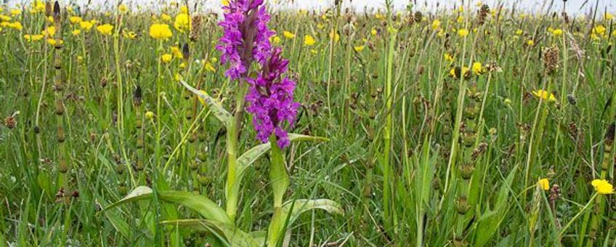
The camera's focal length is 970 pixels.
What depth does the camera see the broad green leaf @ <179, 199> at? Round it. 72 cm.
